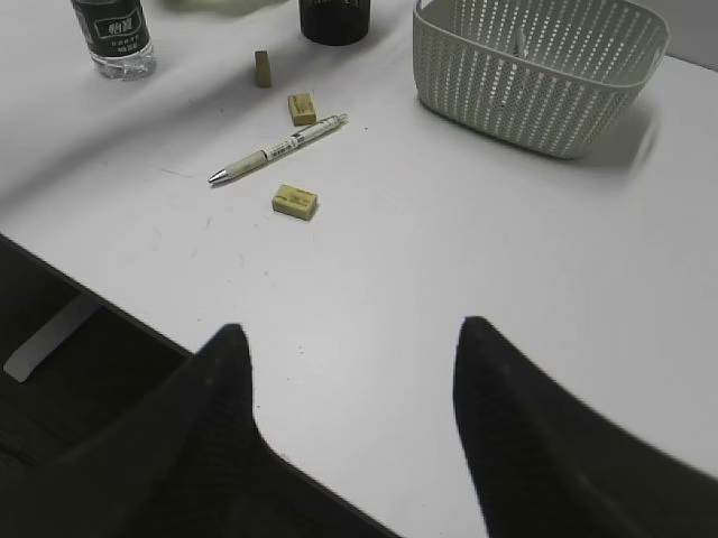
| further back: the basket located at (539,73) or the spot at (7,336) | spot at (7,336) |
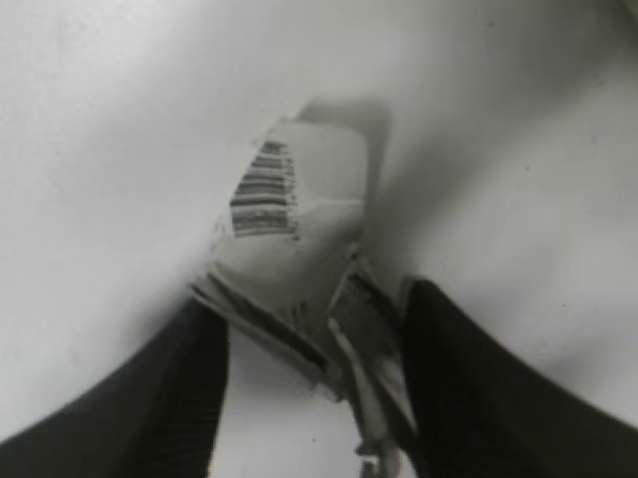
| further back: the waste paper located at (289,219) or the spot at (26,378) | spot at (26,378) |
